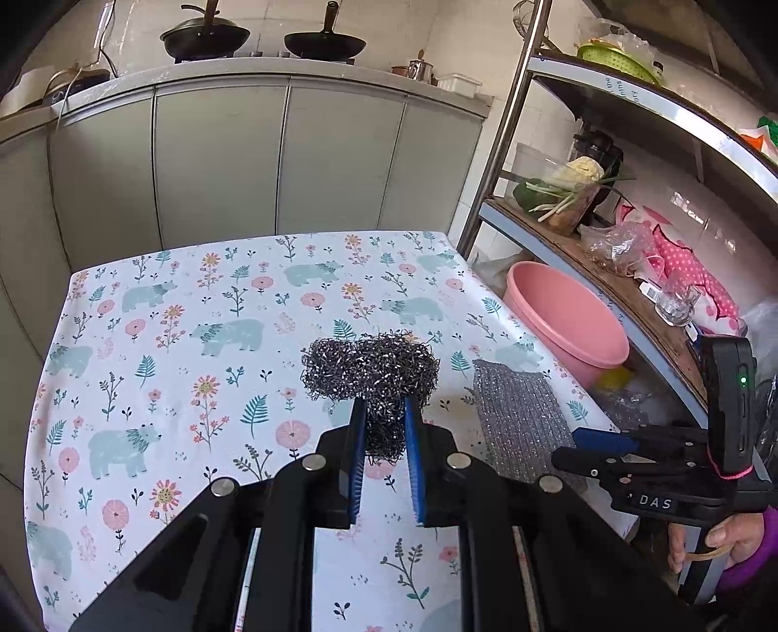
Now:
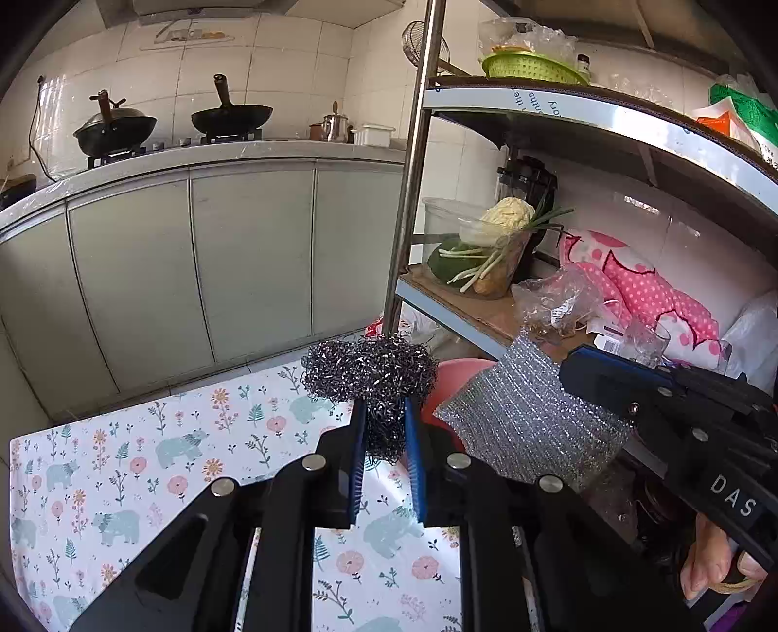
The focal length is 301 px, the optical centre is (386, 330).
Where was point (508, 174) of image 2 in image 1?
[583, 141]
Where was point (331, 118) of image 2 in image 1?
[418, 63]
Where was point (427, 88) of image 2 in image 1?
[532, 55]
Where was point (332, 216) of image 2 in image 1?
[413, 147]
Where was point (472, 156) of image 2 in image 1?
[547, 122]
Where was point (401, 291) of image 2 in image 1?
[485, 212]
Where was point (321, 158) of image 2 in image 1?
[413, 94]
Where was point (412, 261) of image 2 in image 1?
[495, 192]
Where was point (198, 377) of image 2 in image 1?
hidden
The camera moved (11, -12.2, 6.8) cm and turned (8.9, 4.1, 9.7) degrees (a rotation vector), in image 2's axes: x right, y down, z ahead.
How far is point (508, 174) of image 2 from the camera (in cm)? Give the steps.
In image 1: (583, 141)
Lens distortion: too large to triangulate
Depth ≈ 59.1 cm
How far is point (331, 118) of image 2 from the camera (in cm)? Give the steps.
In image 1: (418, 63)
Lens distortion: too large to triangulate
Depth ≈ 98.5 cm
